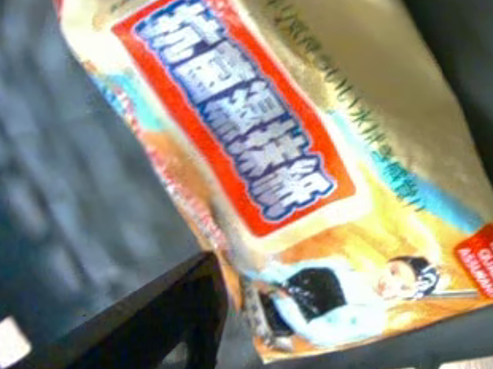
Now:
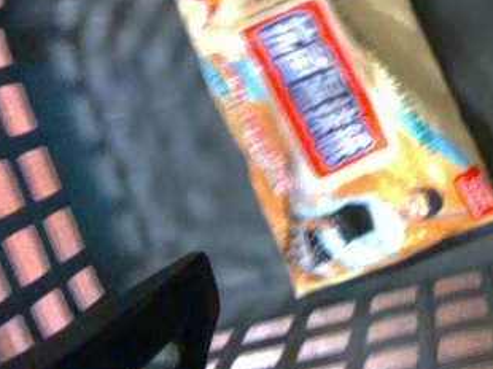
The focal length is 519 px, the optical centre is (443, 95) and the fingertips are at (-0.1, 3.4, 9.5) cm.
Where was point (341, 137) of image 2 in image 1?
[286, 178]
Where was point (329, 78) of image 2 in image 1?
[259, 94]
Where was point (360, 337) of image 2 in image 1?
out of view
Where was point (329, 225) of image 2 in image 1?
[284, 292]
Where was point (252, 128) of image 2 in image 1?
[159, 164]
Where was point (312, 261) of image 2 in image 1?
[270, 332]
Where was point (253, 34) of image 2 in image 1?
[131, 31]
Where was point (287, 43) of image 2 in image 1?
[184, 44]
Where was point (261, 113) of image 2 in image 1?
[165, 146]
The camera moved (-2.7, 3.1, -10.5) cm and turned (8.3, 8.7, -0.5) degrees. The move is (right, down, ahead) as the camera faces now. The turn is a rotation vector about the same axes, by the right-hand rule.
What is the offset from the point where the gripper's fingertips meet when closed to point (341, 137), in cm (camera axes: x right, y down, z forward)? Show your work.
Match in image 1: (286, 178)
Lens distortion: small
Corrected for the turn = (286, 178) rotated by (-8.3, -8.7, 0.5) degrees = (186, 264)
Disparity in x = 186 - 341 = -155 px
Pixels from centre = 186 - 443 = -257 px
Depth = (focal length · move right - pixels from centre · move ahead) / disparity = (519 · (-2.7) - (-257) · (-10.5)) / (-155) = (-1401.3 - 2698.5) / (-155) = -4099.8 / (-155) = 26.5 cm
Right of the camera = (x - centre x) · depth / focal length = (341 - 443) · 26.5 / 519 = -5.2 cm
Down from the camera = (y - centre y) · depth / focal length = (137 - 95) · 26.5 / 519 = 2.1 cm
From the fingertips = (right, down, depth) - fingertips = (-5.2, 2.1, 26.5) - (-0.1, 3.4, 9.5) = (-5.1, -1.3, 17.0) cm
If I closed now, would that point be between the fingertips? no
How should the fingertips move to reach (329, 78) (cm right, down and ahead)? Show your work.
Match in image 1: (259, 94)
Lens distortion: small
Corrected for the turn = (259, 94) rotated by (-8.3, -8.7, 0.5) degrees = (161, 170)
Disparity in x = 161 - 329 = -168 px
Pixels from centre = 161 - 443 = -282 px
Depth = (focal length · move right - pixels from centre · move ahead) / disparity = (519 · (-2.7) - (-282) · (-10.5)) / (-168) = (-1401.3 - 2961) / (-168) = -4362.3 / (-168) = 26.0 cm
Right of the camera = (x - centre x) · depth / focal length = (329 - 443) · 26.0 / 519 = -5.7 cm
Down from the camera = (y - centre y) · depth / focal length = (78 - 95) · 26.0 / 519 = -0.9 cm
From the fingertips = (right, down, depth) - fingertips = (-5.7, -0.9, 26.0) - (-0.1, 3.4, 9.5) = (-5.6, -4.3, 16.5) cm
If I closed now, would that point be between the fingertips? no
